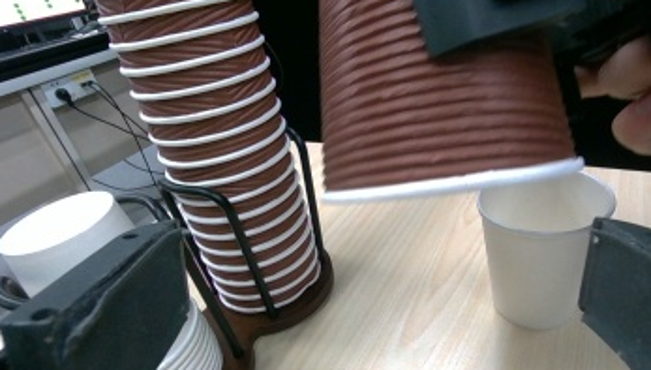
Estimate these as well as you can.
Distance from camera to the spot at (575, 168): does it exceed 19 centimeters? no
The spot at (361, 145) and the spot at (269, 222): which of them is farther from the lens? the spot at (269, 222)
Estimate the camera's range to the spot at (121, 273). I need it in cm. Round it. 7 centimeters
In this picture, how far from the camera is the spot at (160, 59)? I need it in cm. Round it. 22 centimeters
distance from the spot at (616, 239) to the spot at (160, 59)? I need it in cm. Round it. 22 centimeters
Which has the larger depth value, the spot at (552, 237) or the spot at (616, 239)? the spot at (552, 237)
